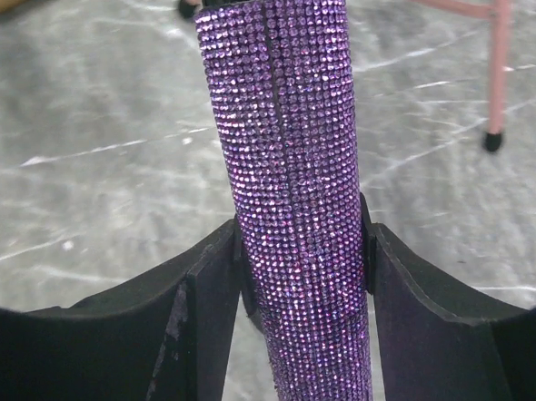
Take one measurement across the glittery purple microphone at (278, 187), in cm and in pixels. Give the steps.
True size ≈ 3.7 cm
Edges: (232, 192), (357, 181)
Size in pixels = sqrt((357 - 232)^2 + (192 - 181)^2) = 125 px
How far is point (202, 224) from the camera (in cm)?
37.4
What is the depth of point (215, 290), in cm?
10.1
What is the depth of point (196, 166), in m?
0.385
